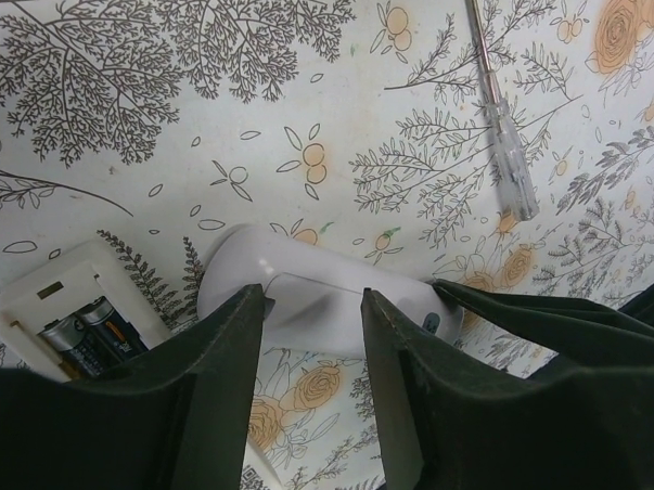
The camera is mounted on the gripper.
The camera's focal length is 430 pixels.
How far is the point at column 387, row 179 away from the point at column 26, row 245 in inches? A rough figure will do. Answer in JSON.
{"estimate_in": 5}
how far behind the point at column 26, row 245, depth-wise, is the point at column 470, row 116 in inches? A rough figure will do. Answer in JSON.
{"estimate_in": 3}
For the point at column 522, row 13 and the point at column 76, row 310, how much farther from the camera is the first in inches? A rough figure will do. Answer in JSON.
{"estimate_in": 3}
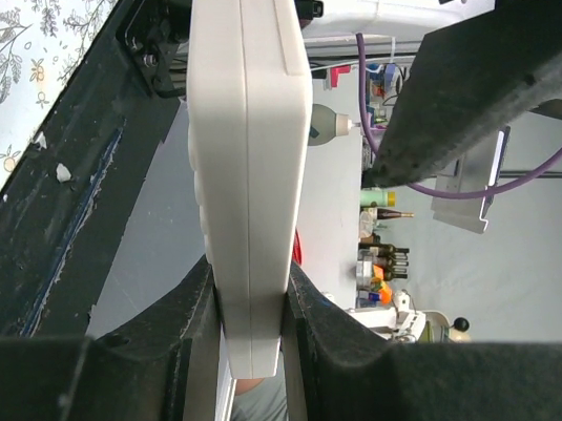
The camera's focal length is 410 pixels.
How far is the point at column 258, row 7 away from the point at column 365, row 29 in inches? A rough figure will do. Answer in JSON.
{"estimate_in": 15}
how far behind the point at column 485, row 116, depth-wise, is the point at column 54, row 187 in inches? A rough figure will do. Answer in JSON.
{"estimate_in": 7}
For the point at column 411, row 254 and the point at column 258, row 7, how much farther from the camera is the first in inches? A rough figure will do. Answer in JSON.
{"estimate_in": 100}
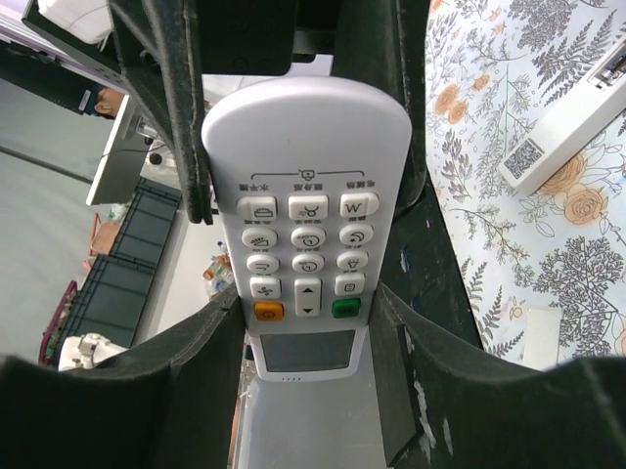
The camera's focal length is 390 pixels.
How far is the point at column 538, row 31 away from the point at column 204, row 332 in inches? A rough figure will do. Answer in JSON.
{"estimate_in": 17}
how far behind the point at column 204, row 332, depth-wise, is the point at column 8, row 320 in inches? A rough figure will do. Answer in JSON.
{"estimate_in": 74}
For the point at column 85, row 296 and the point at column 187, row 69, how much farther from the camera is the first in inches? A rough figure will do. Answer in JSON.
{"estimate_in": 81}
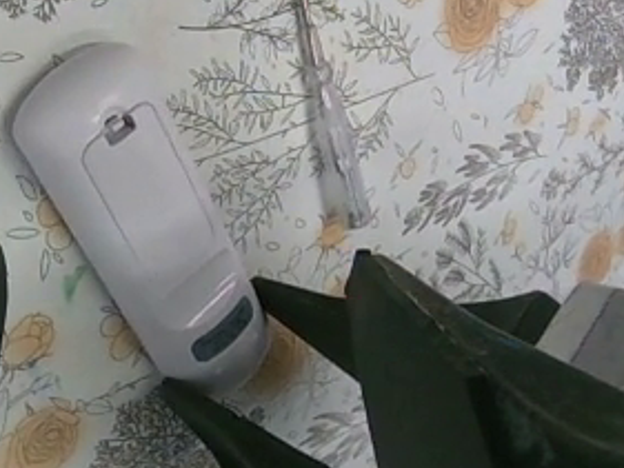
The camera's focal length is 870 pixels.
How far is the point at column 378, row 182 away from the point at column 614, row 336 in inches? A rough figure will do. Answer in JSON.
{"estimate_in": 8}
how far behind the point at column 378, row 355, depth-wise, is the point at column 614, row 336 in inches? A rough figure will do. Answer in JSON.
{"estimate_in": 2}
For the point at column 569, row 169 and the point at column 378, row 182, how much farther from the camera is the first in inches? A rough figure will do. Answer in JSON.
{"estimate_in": 4}
